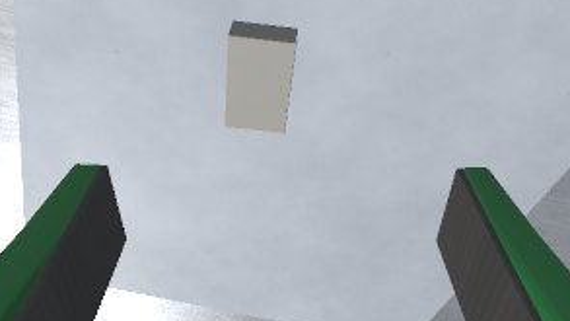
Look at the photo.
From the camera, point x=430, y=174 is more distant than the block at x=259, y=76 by 58 millimeters.
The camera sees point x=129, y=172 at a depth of 269 millimeters.
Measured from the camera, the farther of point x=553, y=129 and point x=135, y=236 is point x=135, y=236.
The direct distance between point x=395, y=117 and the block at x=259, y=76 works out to 80 millimeters.
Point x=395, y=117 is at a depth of 235 millimeters.
